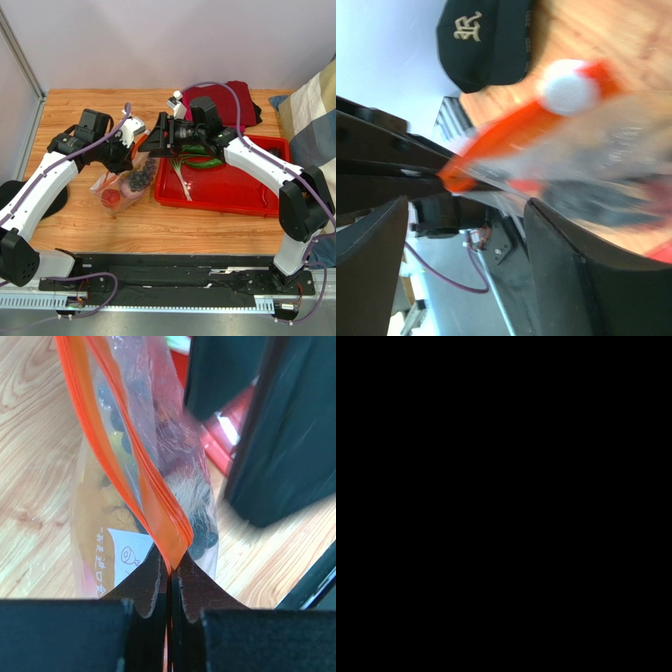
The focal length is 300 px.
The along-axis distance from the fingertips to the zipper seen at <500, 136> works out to 19mm.
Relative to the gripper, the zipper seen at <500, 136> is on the right.
